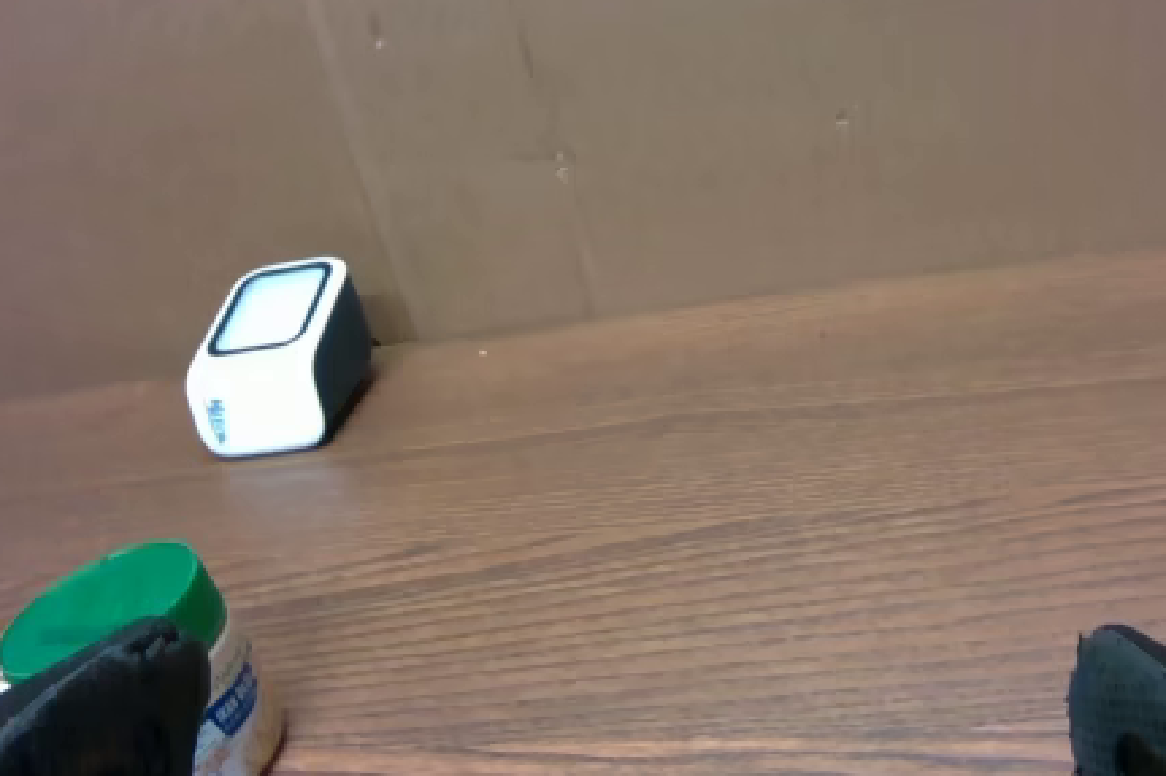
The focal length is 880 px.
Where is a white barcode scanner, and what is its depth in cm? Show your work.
Pixel: (280, 371)
Endpoints: (189, 373), (368, 343)
Size in pixels = sqrt((368 - 189)**2 + (373 - 343)**2) = 181 px
True size ~ 11.5 cm
Distance = focal length * true size / size in pixels = 880 * 11.5 / 181 = 55.9 cm
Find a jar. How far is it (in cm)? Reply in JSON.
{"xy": [142, 582], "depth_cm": 31.0}
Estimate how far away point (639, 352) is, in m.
0.590
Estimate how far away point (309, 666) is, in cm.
38.0
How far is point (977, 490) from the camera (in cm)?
39.2
